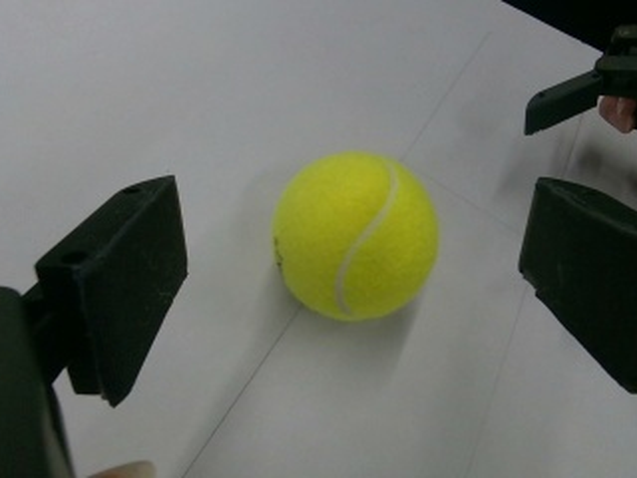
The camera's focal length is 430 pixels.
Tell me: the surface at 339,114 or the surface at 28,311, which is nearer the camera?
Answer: The surface at 28,311 is in front.
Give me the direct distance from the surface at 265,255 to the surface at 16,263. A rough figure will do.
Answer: Around 100 mm.
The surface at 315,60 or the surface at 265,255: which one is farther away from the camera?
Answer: I'd go with the surface at 315,60.
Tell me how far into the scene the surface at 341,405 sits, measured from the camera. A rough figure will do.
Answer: Estimated at 172 mm.
